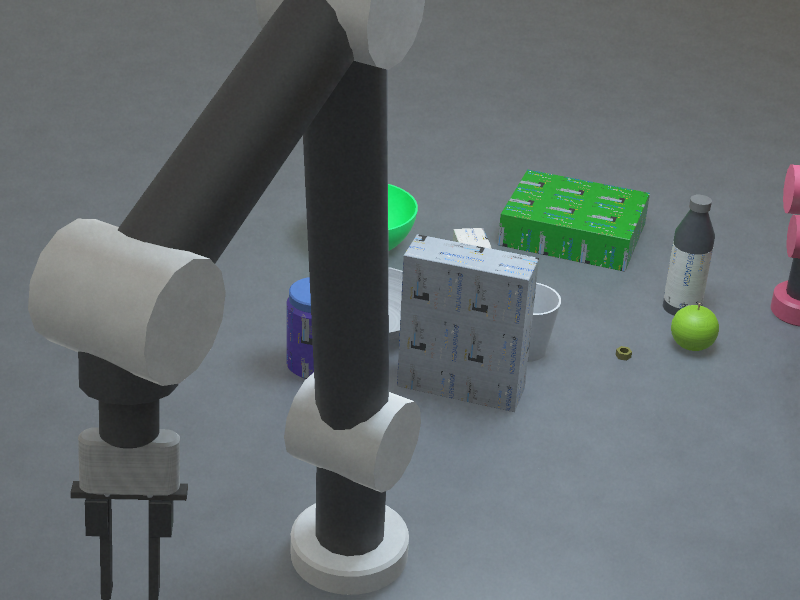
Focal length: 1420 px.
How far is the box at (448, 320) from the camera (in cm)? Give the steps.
Physical size ≈ 16.9 cm
Edges: (400, 315), (530, 330)
Apparent size = √((530 - 400)² + (330 - 315)²) = 131 px
Distance from the camera = focal length × physical size / apparent size = 1420 × 16.9 / 131 = 183.2 cm
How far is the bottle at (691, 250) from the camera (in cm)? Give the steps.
Physical size ≈ 17.0 cm
Edges: (682, 307), (701, 195)
Apparent size = √((701 - 682)² + (307 - 195)²) = 114 px
Distance from the camera = focal length × physical size / apparent size = 1420 × 17.0 / 114 = 211.8 cm
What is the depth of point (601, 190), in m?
2.270
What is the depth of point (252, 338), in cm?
197.5
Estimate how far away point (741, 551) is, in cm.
164.9
